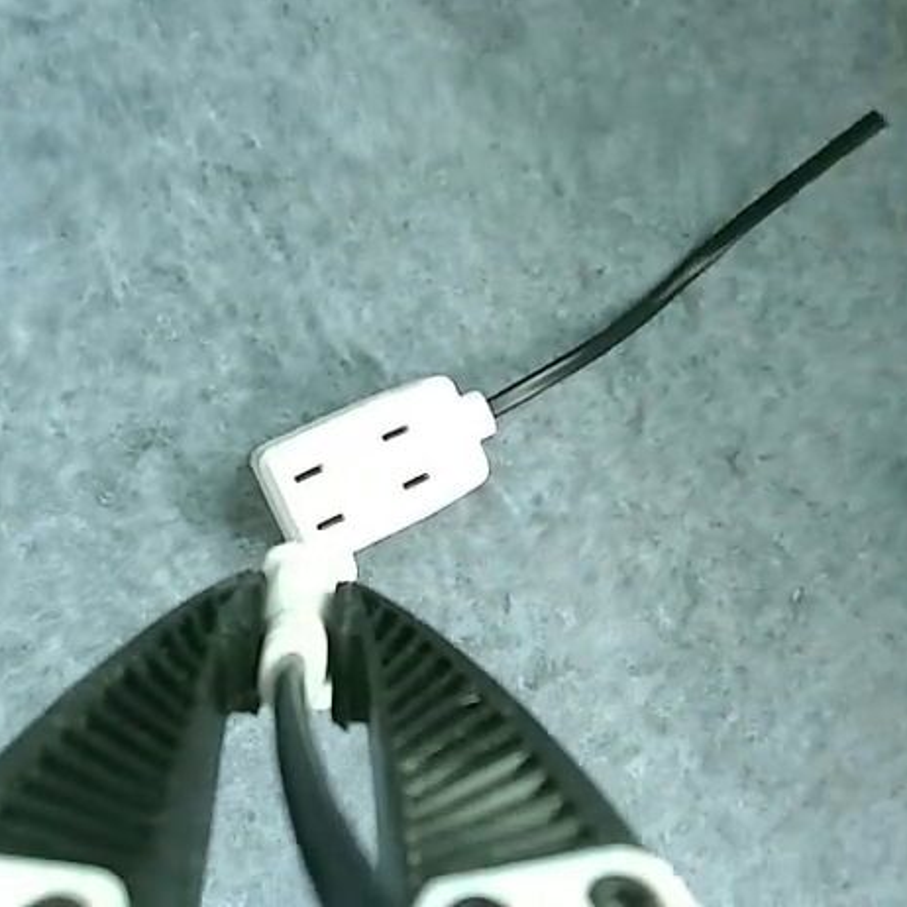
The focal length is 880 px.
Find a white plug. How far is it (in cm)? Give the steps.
Location: (395, 456)
Edges: (275, 513), (491, 415)
Size in pixels = √((491 − 275)² + (513 − 415)²) = 237 px
Real size ≈ 5.7 cm
Depth = focal length × real size / size in pixels = 880 × 5.7 / 237 = 21.2 cm
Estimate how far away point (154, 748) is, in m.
0.094
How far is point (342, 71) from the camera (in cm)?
21.5
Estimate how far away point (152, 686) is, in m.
0.103
